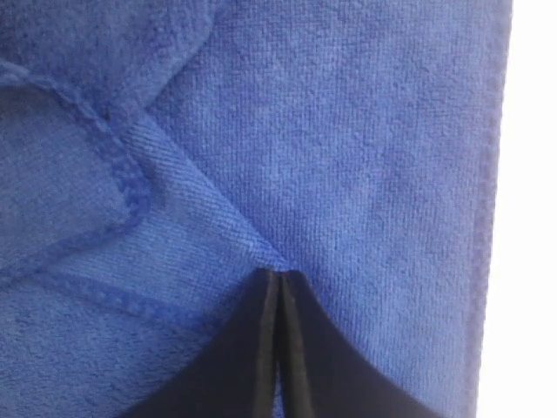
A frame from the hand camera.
Query: What's the camera's distance to the point at (202, 219)?
(a) 3.0 cm
(b) 11.0 cm
(c) 5.8 cm
(d) 21.1 cm
Result: b
Query: How far away from the viewer does the point at (258, 63) sit?
(a) 10.7 cm
(b) 17.4 cm
Result: a
Query: Estimate the distance between the camera and the point at (358, 175).
(a) 11.4 cm
(b) 52.0 cm
(c) 24.4 cm
(d) 5.3 cm
Result: a
Query: I'd like to know the distance between the point at (224, 248) and the point at (371, 50).
(a) 6.3 cm
(b) 2.9 cm
Result: a
